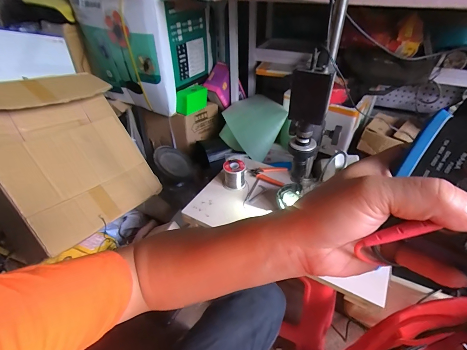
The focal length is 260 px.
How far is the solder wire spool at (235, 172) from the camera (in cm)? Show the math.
Edges: (234, 158), (234, 190)
Real size ~ 9.3 cm
Apparent size = 190 - 158 = 32 px
Depth = focal length * real size / apparent size = 260 * 9.3 / 32 = 75.6 cm
